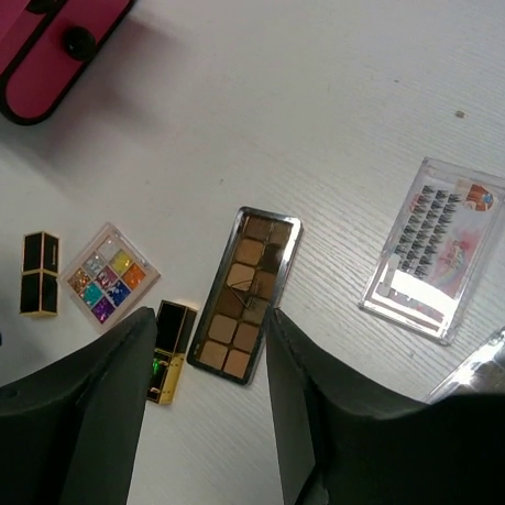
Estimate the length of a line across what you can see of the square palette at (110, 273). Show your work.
True size ~ 7.2 cm
Opposite edges: (78, 306), (136, 248)
Apparent size = sqrt((136 - 78)**2 + (306 - 248)**2) = 82 px
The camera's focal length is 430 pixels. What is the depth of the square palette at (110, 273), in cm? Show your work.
Depth = focal length * true size / apparent size = 430 * 7.2 / 82 = 37.8 cm
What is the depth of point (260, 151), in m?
0.359
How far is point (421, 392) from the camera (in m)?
0.279
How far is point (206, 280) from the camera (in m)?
0.347
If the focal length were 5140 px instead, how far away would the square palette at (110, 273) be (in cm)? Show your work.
Depth = focal length * true size / apparent size = 5140 * 7.2 / 82 = 451.3 cm
